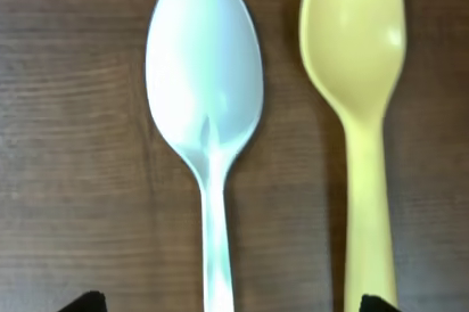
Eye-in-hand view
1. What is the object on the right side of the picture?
It is a yellow spoon.
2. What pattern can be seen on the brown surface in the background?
streaky wood grain
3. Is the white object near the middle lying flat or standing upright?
lying flat
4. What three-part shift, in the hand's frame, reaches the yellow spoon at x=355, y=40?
Go 1.5in to the right, 2.4in up and 1.9in forward.
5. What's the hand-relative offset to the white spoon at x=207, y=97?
0.3in to the left, 1.8in up and 1.8in forward from the fingertips.
